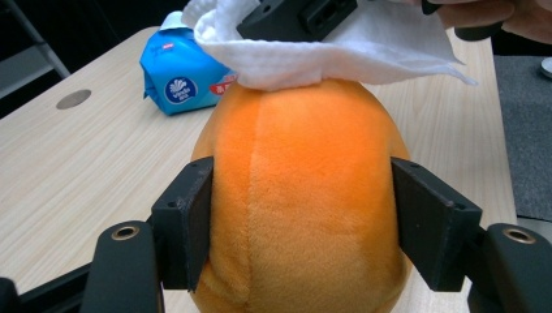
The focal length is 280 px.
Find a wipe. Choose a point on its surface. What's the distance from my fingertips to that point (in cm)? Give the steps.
Where the fingertips would meet: at (299, 175), depth ≈ 11.4 cm
Wipe: at (186, 80), depth ≈ 29.7 cm
Forward = object depth - fingertip depth = 29.7 - 11.4 = 18.3 cm
Right of the fingertips ≈ -10.3 cm
Down from the fingertips ≈ -8.8 cm
Distance = √(forward² + right² + down²) = √(18.3² + (-10.3)² + (-8.8)²) = 22.8 cm
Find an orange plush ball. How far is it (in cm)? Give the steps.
Pixel: (303, 142)
Edge pixels: (212, 196), (392, 196)
Span in the image = 392 - 212 = 180 px
Real span ≈ 5.3 cm
Distance from the camera = focal length × real span / span in the image = 280 × 5.3 / 180 = 8.2 cm
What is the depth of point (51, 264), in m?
0.22
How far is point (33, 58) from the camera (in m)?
1.62
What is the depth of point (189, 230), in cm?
6.7
